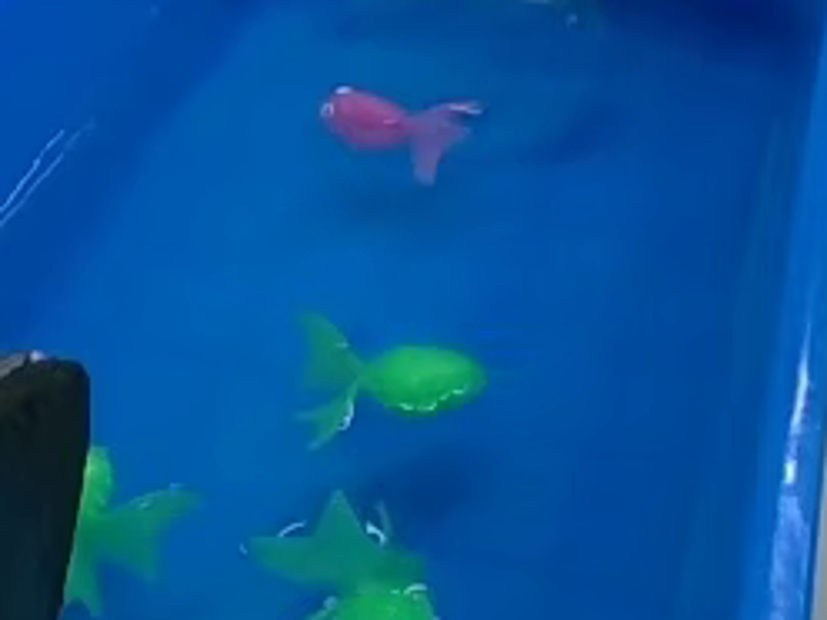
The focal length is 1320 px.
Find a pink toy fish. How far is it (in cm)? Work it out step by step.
Pixel: (361, 121)
Opposite edges: (329, 128), (458, 143)
Apparent size = sqrt((458 - 329)^2 + (143 - 128)^2) = 130 px
Real size ≈ 3.4 cm
Distance = focal length * real size / apparent size = 1320 * 3.4 / 130 = 34.5 cm
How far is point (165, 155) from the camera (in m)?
0.342
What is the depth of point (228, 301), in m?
0.301
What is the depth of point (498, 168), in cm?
34.2
